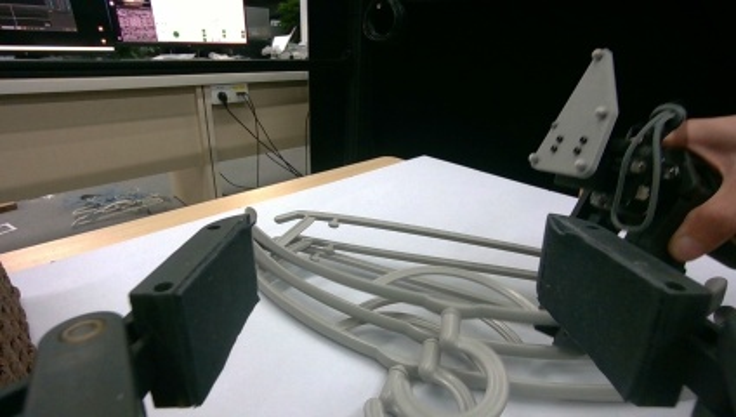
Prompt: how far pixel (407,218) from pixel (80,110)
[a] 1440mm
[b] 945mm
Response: a

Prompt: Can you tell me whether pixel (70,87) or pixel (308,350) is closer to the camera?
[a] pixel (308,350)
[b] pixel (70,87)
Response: a

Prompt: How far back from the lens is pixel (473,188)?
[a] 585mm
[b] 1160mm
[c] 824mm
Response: a

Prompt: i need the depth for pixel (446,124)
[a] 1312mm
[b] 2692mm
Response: a

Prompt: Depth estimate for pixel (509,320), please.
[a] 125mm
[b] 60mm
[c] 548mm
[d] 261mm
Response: d

